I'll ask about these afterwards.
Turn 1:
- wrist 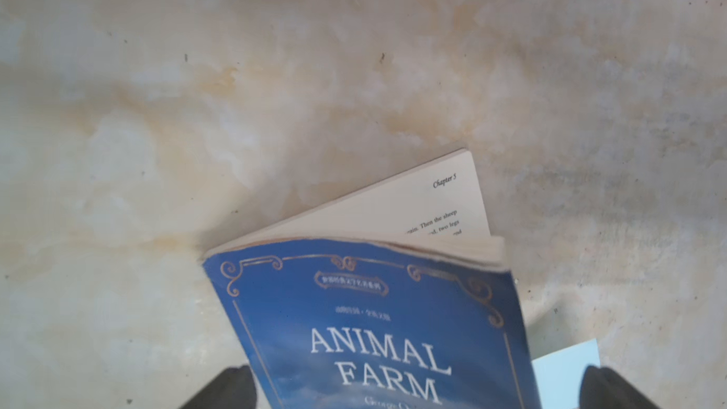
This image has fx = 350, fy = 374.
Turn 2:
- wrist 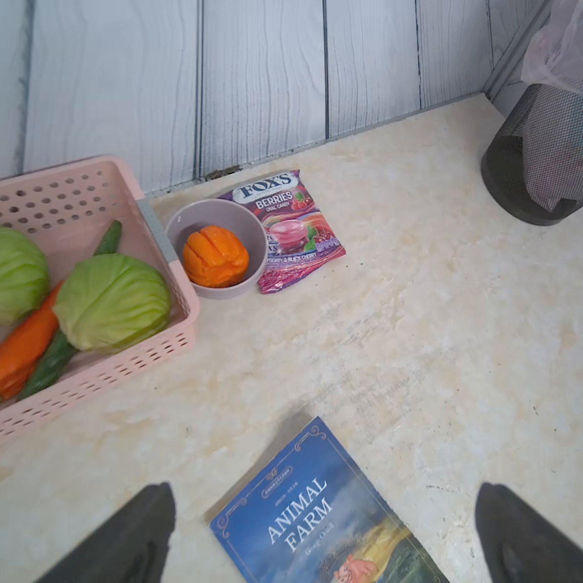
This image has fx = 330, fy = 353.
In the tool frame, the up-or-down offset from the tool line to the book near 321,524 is 24.9cm down.
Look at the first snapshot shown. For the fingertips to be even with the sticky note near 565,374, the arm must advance 10.7cm.
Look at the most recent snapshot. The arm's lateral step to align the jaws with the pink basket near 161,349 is 14.7cm left.
